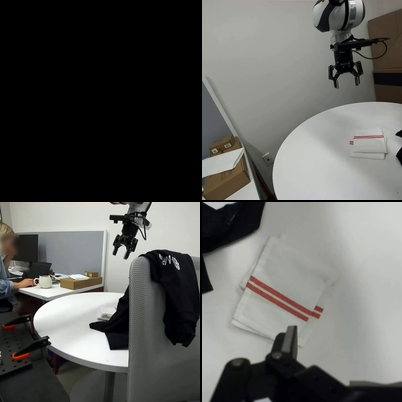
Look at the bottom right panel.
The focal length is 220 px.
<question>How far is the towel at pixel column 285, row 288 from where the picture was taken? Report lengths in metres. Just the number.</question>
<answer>0.447</answer>
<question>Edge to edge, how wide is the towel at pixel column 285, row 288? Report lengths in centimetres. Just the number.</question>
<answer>17.0</answer>
